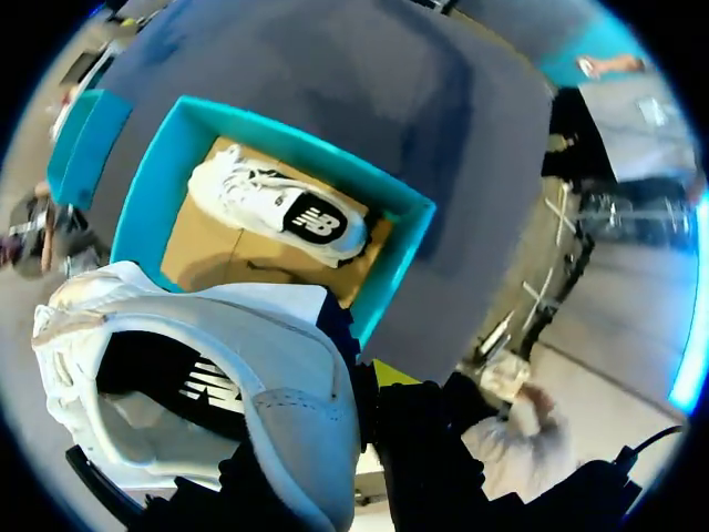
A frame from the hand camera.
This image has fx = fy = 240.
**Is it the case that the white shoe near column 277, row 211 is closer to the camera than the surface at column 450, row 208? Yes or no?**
Yes.

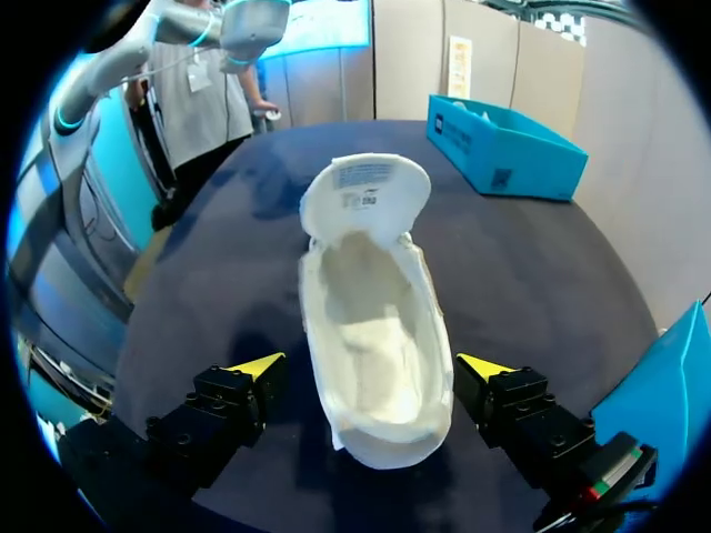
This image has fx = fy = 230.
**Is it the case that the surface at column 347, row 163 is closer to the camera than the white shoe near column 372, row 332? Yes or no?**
Yes.

